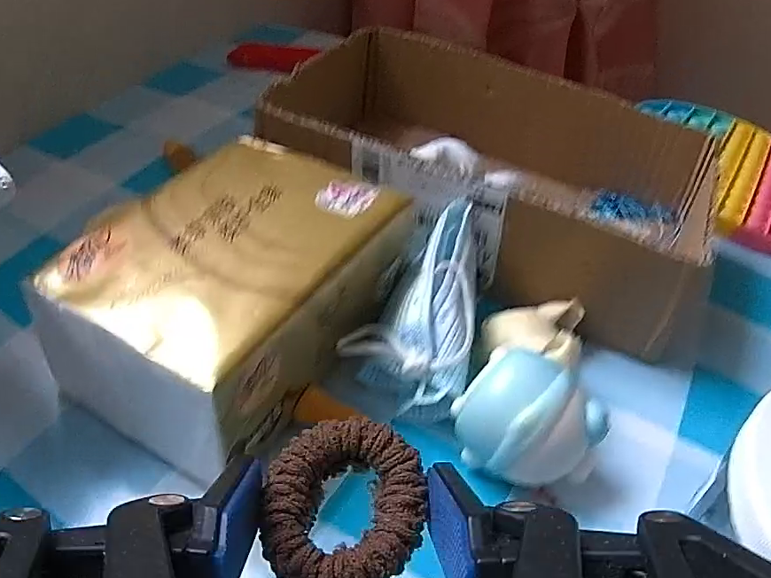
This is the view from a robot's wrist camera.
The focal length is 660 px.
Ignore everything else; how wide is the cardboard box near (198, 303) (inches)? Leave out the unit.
5.5

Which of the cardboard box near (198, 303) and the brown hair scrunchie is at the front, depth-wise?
brown hair scrunchie

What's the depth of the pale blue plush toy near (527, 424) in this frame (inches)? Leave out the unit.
8.2

